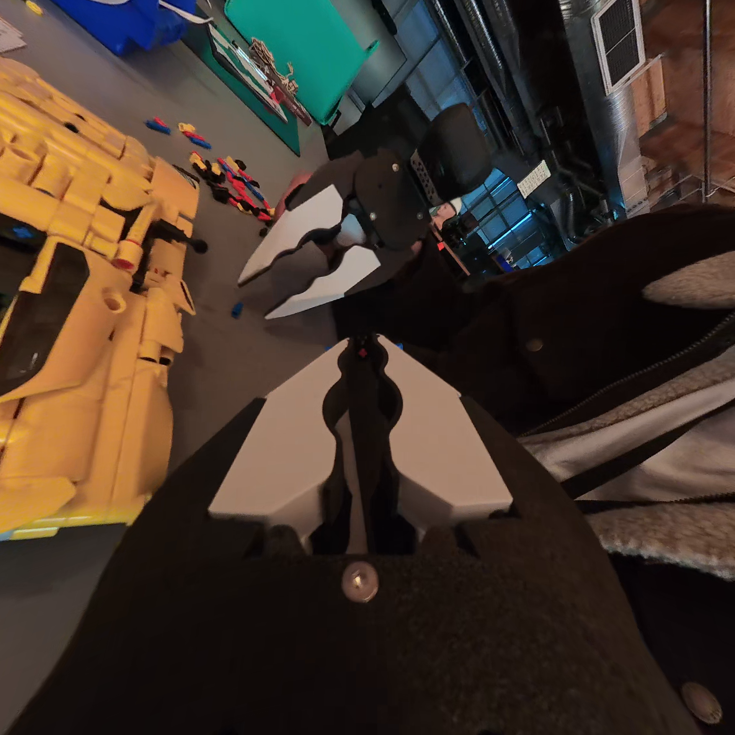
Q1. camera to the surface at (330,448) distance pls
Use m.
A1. 0.078 m

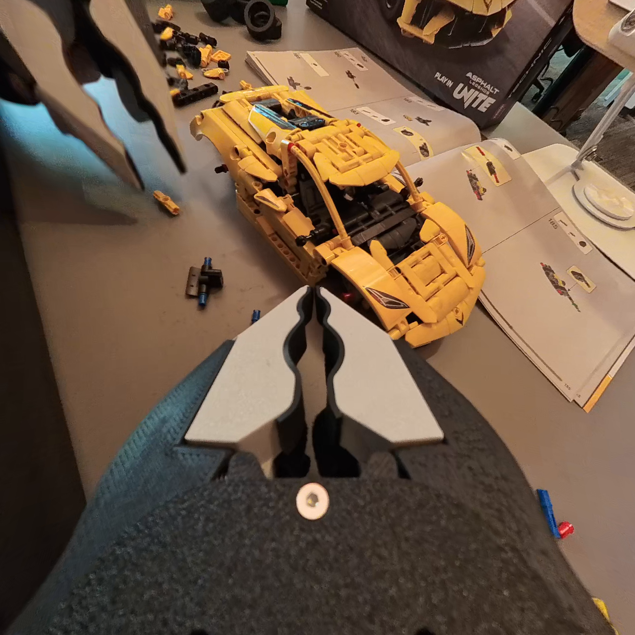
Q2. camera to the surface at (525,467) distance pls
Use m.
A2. 0.177 m

